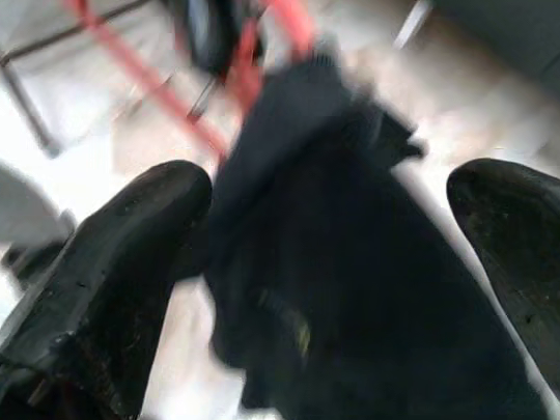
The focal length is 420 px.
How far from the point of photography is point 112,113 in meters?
1.05

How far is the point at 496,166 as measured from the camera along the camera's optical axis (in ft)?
0.28

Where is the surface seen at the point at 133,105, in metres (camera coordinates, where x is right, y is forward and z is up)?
(-0.376, 1.067, 0.269)

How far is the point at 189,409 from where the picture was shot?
806 mm

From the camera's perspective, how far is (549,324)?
74 mm

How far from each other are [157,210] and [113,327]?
0.075 ft

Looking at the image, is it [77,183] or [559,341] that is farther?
[77,183]

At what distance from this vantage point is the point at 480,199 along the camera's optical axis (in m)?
0.09

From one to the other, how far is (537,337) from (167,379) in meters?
0.84

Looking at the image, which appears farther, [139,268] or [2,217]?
[2,217]

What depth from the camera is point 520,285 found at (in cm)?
8.1

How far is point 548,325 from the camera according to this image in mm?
74

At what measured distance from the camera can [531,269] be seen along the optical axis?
0.08 metres

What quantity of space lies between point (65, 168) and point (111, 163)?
101 mm

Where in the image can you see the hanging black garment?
(357, 292)

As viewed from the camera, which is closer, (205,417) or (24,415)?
(24,415)

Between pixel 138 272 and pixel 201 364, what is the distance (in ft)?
2.74

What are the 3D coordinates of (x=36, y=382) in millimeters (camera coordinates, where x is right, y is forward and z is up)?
(-32, 55, -22)
